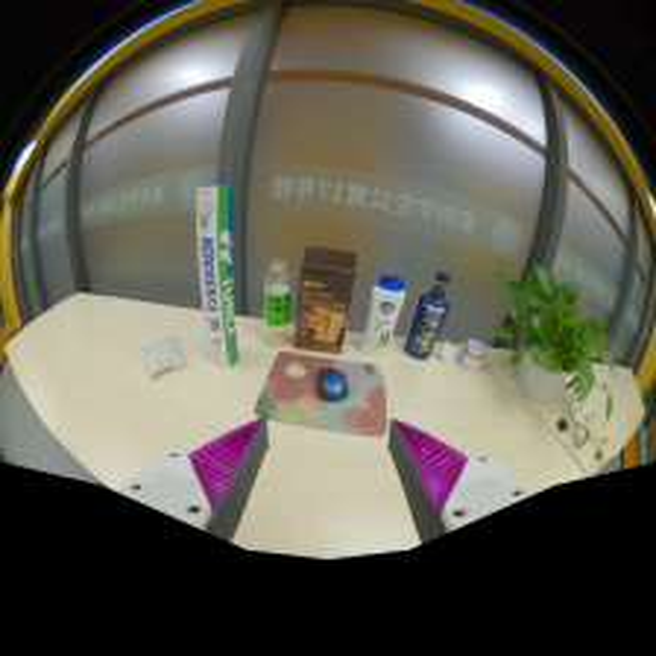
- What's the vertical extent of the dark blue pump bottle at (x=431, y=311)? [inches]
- Its top is 7.2 inches up.
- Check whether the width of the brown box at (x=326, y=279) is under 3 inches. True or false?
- False.
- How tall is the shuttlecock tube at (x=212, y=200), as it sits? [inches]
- It's 14.8 inches tall.
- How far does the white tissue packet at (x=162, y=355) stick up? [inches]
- It stands 1.1 inches high.
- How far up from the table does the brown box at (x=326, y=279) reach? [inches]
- It stands 9.7 inches high.
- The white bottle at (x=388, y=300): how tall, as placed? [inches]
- Its top is 7.8 inches up.
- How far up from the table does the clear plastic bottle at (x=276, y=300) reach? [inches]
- It stands 8.2 inches high.
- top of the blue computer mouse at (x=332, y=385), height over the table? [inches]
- It reaches 1.6 inches.
